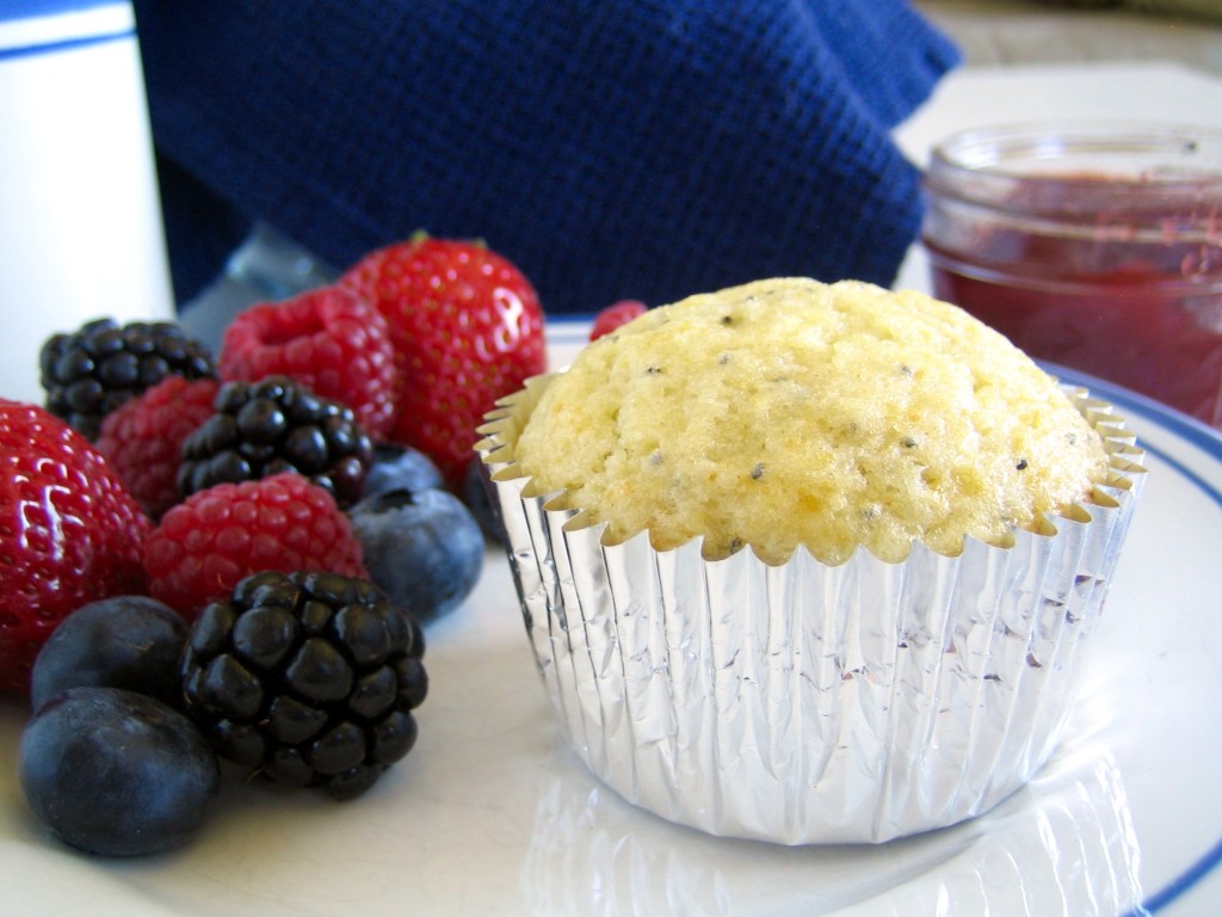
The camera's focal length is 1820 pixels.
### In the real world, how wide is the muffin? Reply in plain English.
The breadth of the muffin is about 59 millimeters.

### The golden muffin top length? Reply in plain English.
The overall length of the golden muffin top works out to 57 millimeters.

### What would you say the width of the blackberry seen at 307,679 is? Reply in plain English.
To grasp the blackberry seen at 307,679, the gripper must open about 22 millimeters.

